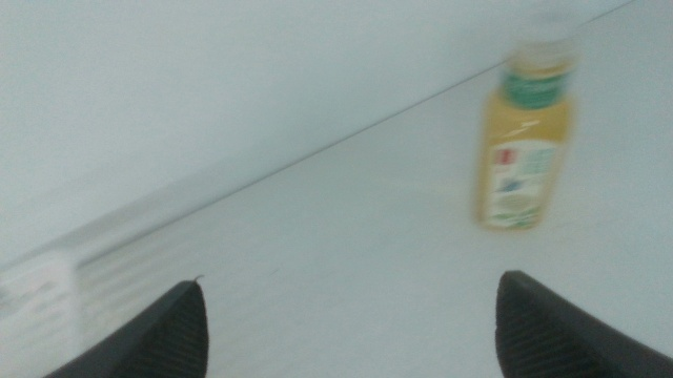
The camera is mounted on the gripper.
### How far must the end effector move forward until its tips are level with the tea bottle at (x=524, y=158)?
approx. 23.1 cm

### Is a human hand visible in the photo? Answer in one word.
No

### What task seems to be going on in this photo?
Reaching for a bottle

### How far is the tea bottle at (x=524, y=158) displaced sideways from the gripper fingers?
13.4 cm to the right

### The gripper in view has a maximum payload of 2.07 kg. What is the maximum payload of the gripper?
2.07 kg

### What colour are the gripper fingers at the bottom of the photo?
The gripper fingers are black.

